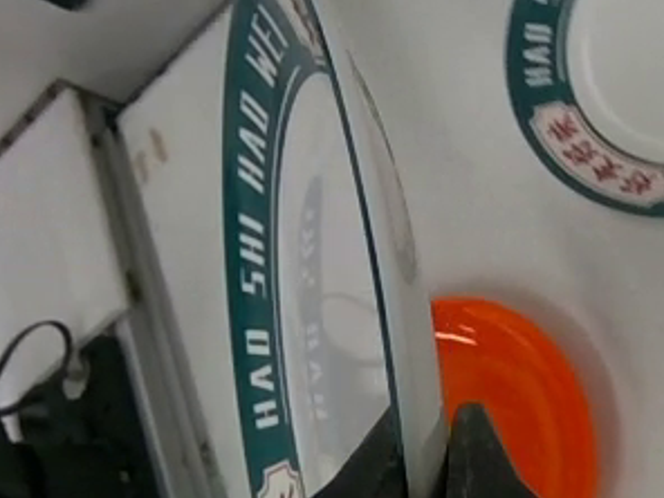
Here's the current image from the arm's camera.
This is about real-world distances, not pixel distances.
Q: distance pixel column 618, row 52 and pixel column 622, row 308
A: 0.115 m.
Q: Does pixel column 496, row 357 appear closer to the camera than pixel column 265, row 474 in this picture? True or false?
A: False.
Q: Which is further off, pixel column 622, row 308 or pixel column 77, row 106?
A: Pixel column 77, row 106.
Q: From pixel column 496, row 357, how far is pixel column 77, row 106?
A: 0.415 m.
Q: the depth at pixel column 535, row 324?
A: 0.387 m.
